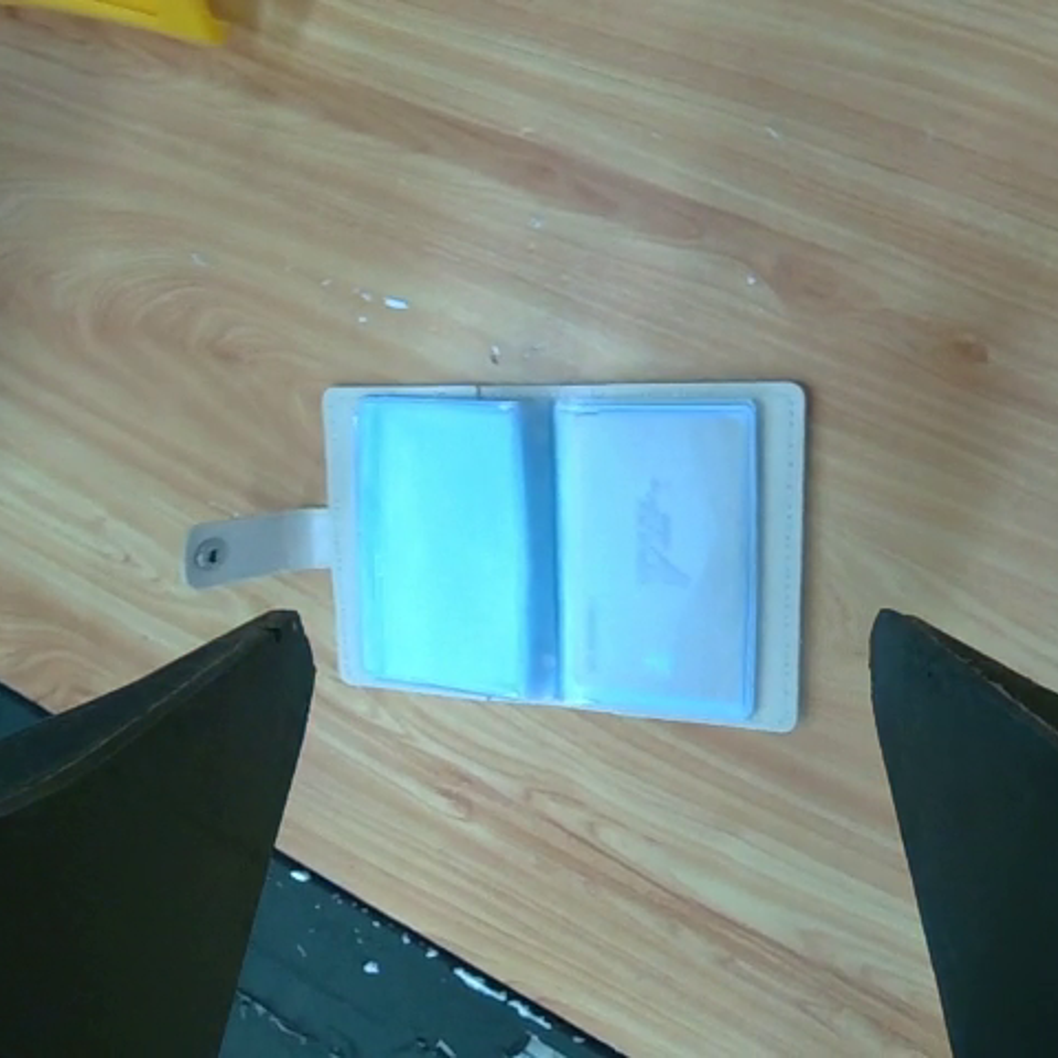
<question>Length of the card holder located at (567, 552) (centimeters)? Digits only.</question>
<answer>19.1</answer>
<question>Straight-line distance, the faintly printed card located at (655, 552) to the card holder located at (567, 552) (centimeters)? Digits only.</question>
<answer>2.8</answer>
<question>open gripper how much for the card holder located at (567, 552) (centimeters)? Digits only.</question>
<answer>10.1</answer>
